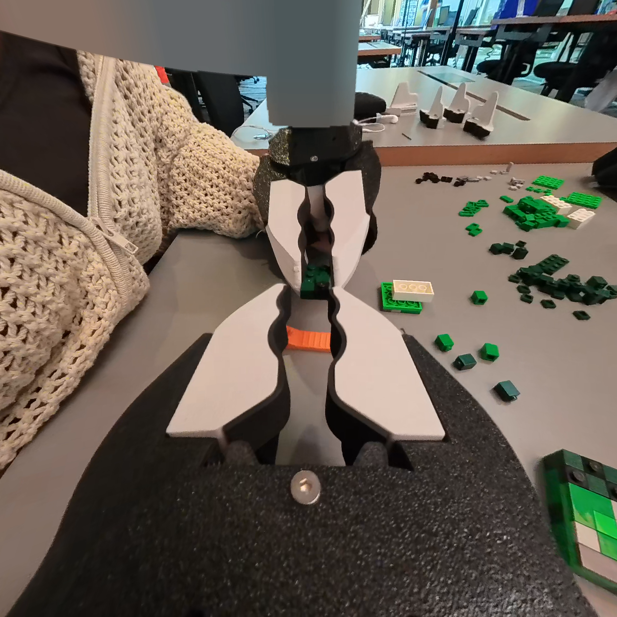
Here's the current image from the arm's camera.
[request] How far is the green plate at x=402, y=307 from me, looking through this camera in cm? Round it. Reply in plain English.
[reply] Relative to the camera, the green plate at x=402, y=307 sits at a depth of 22 cm.
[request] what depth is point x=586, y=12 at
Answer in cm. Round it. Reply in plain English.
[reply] The range from the camera to point x=586, y=12 is 260 cm.
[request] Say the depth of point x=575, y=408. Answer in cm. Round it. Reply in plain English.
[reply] From the lens, point x=575, y=408 is about 16 cm away.
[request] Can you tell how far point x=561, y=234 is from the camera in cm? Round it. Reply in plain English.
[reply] Relative to the camera, point x=561, y=234 sits at a depth of 30 cm.
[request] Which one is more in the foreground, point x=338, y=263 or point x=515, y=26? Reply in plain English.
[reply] Out of point x=338, y=263 and point x=515, y=26, closest to the camera is point x=338, y=263.
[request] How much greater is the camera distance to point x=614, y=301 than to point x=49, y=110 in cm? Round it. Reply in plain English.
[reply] Point x=614, y=301 is more remote from the camera than point x=49, y=110 by 5 cm.
